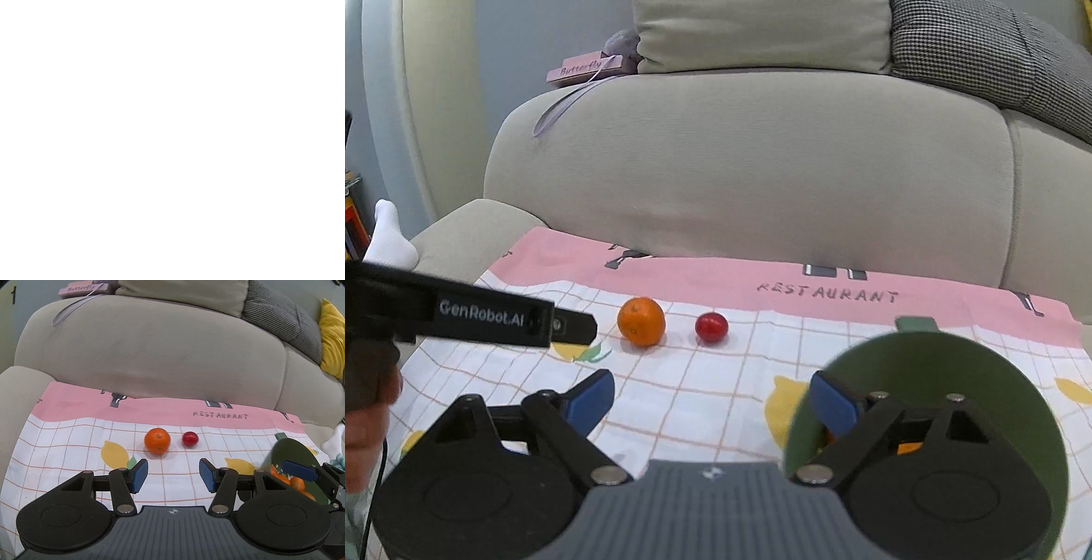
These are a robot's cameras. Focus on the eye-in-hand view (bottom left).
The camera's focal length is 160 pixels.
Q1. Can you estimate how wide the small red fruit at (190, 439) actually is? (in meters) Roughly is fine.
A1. The real-world width of the small red fruit at (190, 439) is close to 0.03 meters.

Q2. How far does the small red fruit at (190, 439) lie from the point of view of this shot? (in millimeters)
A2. The distance between the lens and the small red fruit at (190, 439) is 308 millimeters.

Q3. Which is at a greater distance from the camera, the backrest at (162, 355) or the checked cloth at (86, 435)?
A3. Ranking the backrest at (162, 355) and the checked cloth at (86, 435) by depth, the farther comes out as the backrest.

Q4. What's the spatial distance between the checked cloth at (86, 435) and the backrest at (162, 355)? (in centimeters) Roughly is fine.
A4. The segment joining the checked cloth at (86, 435) and the backrest at (162, 355) has a length of 27 centimeters.

